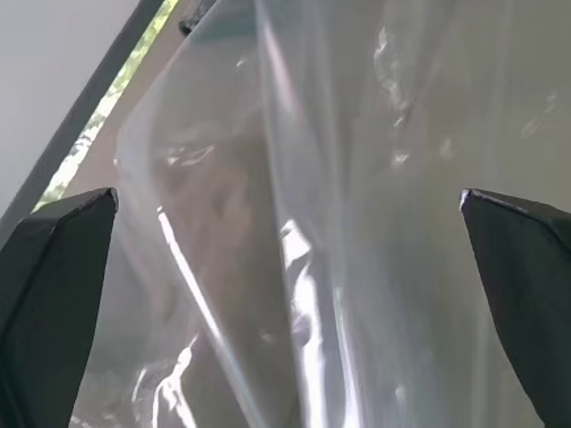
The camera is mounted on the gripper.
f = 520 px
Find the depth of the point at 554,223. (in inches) I'd estimate 3.2 inches.
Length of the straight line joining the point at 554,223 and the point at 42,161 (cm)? My estimate is 58.7 centimeters.
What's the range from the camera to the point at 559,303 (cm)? Somewhere near 7.7 centimeters.
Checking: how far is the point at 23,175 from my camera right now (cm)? About 56.1 centimeters from the camera.
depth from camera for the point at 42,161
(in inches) Roughly 22.5 inches.
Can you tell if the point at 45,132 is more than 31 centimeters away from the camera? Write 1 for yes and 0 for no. 1
